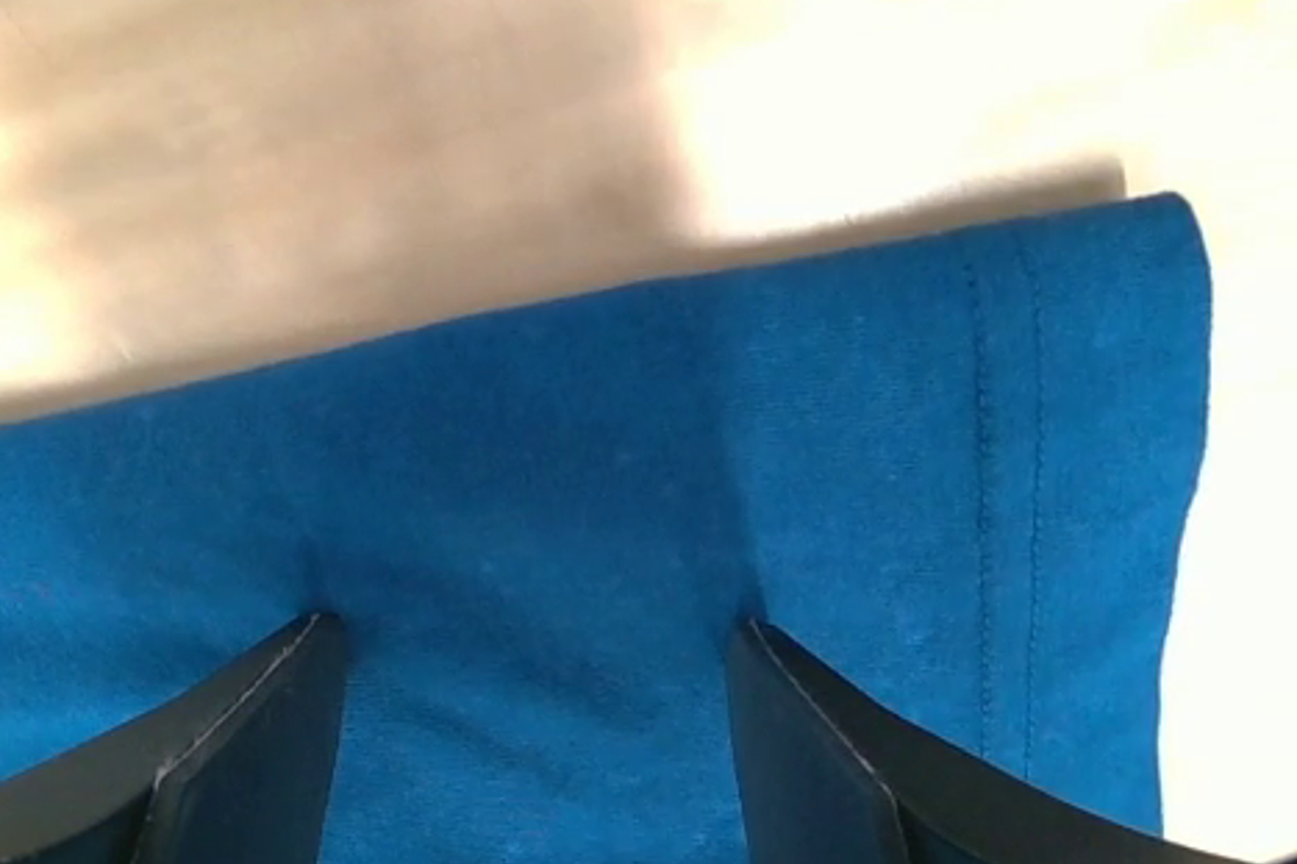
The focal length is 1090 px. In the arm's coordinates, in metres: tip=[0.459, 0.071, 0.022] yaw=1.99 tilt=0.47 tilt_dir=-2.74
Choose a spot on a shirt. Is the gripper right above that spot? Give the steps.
Shirt: at (545, 462)
Spot straight below the gripper: (528, 644)
Gap right in the picture: about 0.002 m
Gap up in the picture: about 0.027 m
Picture right, in the arm's axes = (cos(yaw), sin(yaw)) = (cos(1.99), sin(1.99)) = (-0.407, 0.913)
Picture up, in the arm's axes = (-sin(yaw), cos(yaw)) = (-0.913, -0.407)
Move = gap right * picture right + gap up * picture up = 0.002 * (-0.407, 0.913) + 0.027 * (-0.913, -0.407) = (-0.025, -0.009) m
Target = tip + move = (0.459, 0.071) + (-0.025, -0.009) = (0.434, 0.062) m
Distance to move = sqrt((-0.025)^2 + (-0.009)^2) = 0.027 m
Lined up (within 0.02 m)? 0.027 >= 0.02, so no
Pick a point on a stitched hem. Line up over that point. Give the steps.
Stitched hem: at (1017, 487)
Spot straight below the gripper: (528, 644)
Gap right in the picture: about 0.063 m
Gap up in the picture: about 0.023 m
Picture right, in the arm's axes = (cos(yaw), sin(yaw)) = (cos(1.99), sin(1.99)) = (-0.407, 0.913)
Picture up, in the arm's axes = (-sin(yaw), cos(yaw)) = (-0.913, -0.407)
Move = gap right * picture right + gap up * picture up = 0.063 * (-0.407, 0.913) + 0.023 * (-0.913, -0.407) = (-0.047, 0.048) m
Target = tip + move = (0.459, 0.071) + (-0.047, 0.048) = (0.412, 0.119) m
Distance to move = sqrt((-0.047)^2 + 0.048^2) = 0.067 m
Lined up before the move (within 0.02 m)? 0.067 >= 0.02, so no
